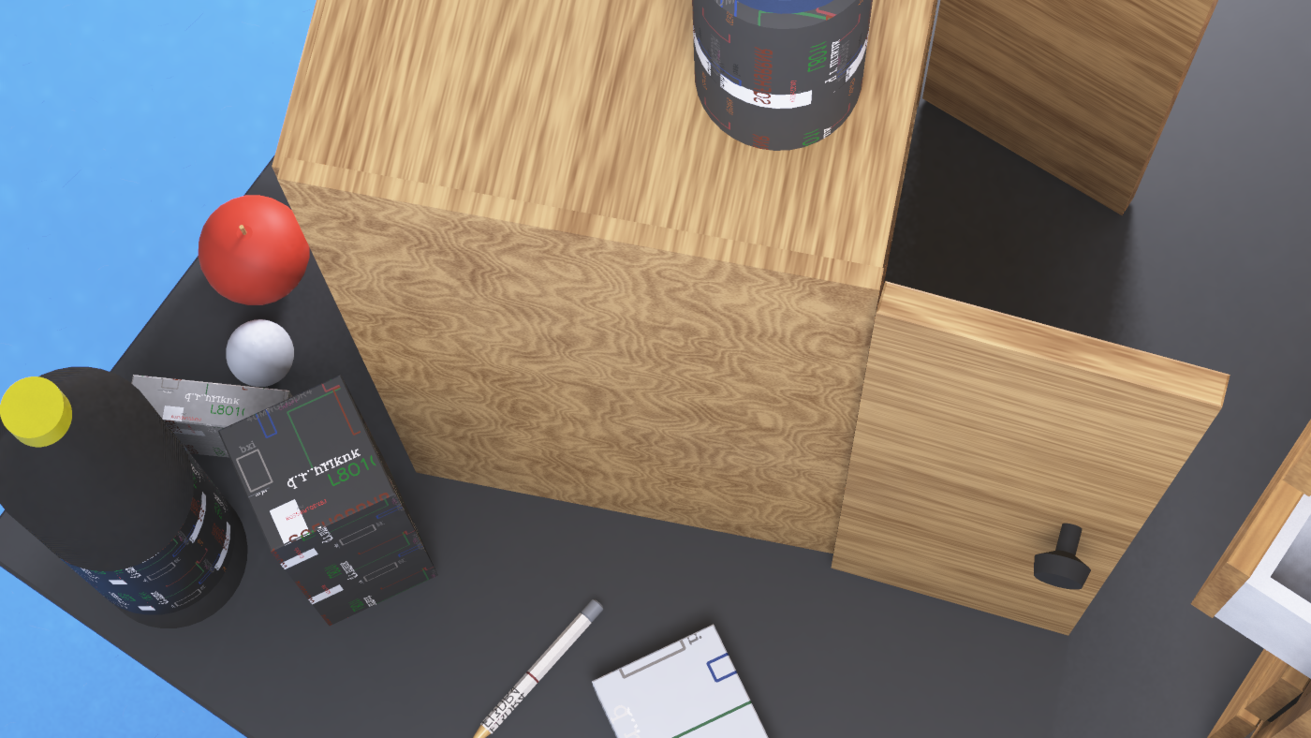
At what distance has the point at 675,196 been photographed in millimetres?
1022

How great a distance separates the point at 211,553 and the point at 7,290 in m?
1.10

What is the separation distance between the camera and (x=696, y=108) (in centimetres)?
103.3

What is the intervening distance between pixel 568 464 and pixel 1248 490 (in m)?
0.40

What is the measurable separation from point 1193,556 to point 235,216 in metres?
0.59

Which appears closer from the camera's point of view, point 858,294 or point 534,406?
point 858,294

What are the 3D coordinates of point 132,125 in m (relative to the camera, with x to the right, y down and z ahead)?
(-0.509, -0.237, 2.451)

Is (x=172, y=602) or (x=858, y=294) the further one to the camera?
(x=172, y=602)

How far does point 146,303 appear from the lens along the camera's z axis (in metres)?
2.40

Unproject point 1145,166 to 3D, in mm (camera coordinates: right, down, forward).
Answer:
(284, -117, 1457)

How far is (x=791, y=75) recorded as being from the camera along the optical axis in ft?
3.11

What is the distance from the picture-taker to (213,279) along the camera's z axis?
1.48m

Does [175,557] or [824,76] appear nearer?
[824,76]

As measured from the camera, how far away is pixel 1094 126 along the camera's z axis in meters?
1.43

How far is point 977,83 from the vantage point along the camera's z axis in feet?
4.84

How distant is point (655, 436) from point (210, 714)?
1.10 m

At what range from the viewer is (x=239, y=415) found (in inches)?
55.98
